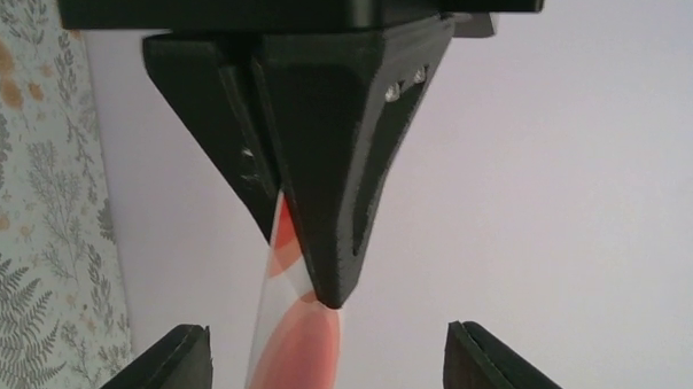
To touch the card seen at (297,379), the robot must shift its gripper 8 mm to the left, 27 mm down and 16 mm forward.
